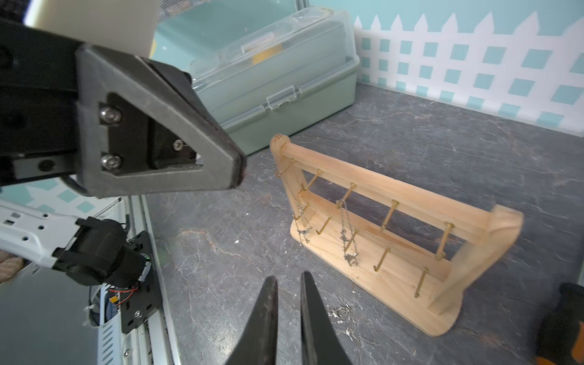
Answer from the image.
1. does the gripper need to shift right to line up with the light-wood jewelry display stand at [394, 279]
Write 1 for yes and 0 for no.
1
2. Robot self-check: advance 6 cm in gripper direction; still short of the light-wood jewelry display stand? Write 1 for yes and 0 for no.
1
